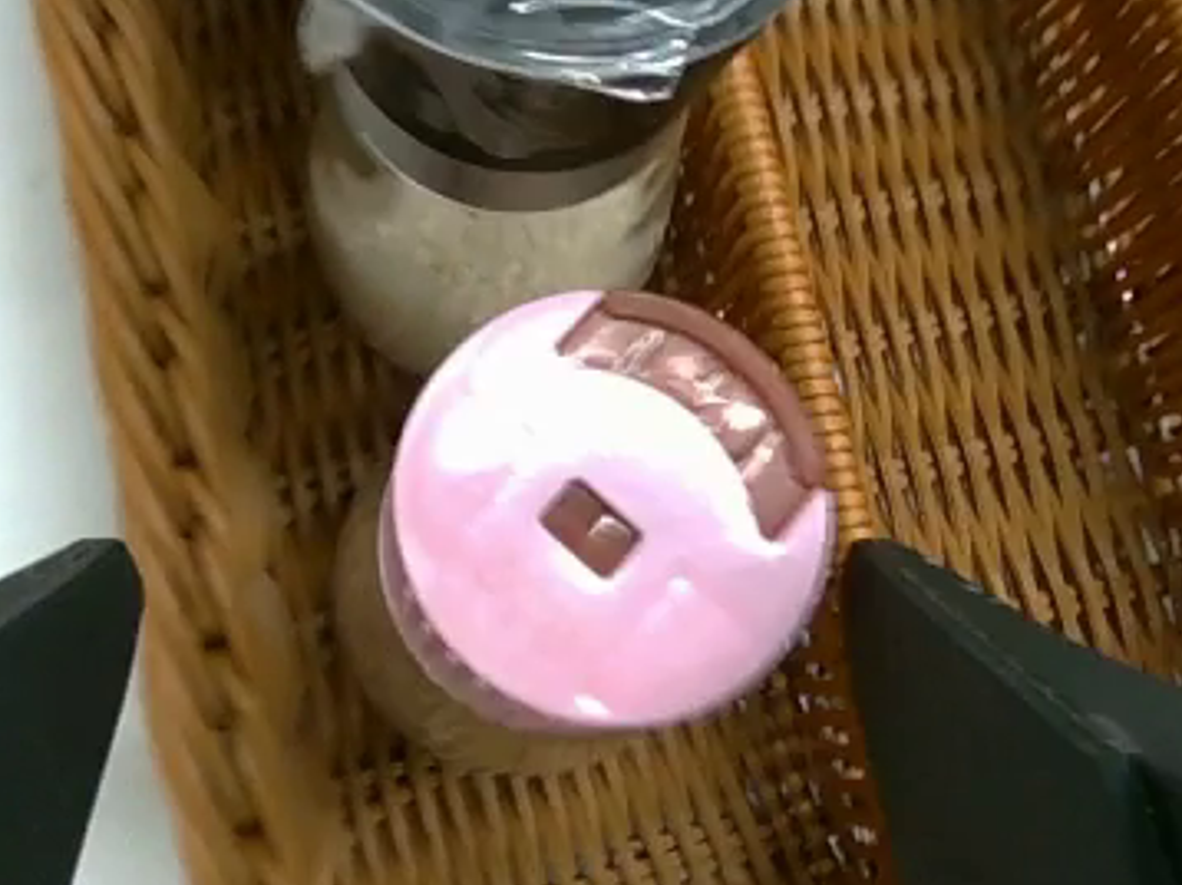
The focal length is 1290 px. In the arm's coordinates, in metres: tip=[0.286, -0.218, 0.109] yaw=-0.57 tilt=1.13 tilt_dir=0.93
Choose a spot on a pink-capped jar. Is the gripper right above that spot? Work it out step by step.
Pink-capped jar: at (589, 556)
Spot straight below the gripper: (482, 571)
Gap right in the image ≈ 0.009 m
Gap up in the image ≈ -0.001 m
Image right, in the arm's axes = (cos(yaw), sin(yaw)) = (cos(-0.57), sin(-0.57)) = (0.842, -0.540)
Image up, in the arm's axes = (-sin(yaw), cos(yaw)) = (0.540, 0.842)
Move = gap right * image right + gap up * image up = 0.009 * (0.842, -0.540) + (-0.001) * (0.540, 0.842) = (0.007, -0.006) m
New position = tip + move = (0.286, -0.218) + (0.007, -0.006) = (0.293, -0.224) m
Distance to move = sqrt(0.007^2 + (-0.006)^2) = 0.009 m
Lined up (within 0.02 m)? 0.009 < 0.02, so yes
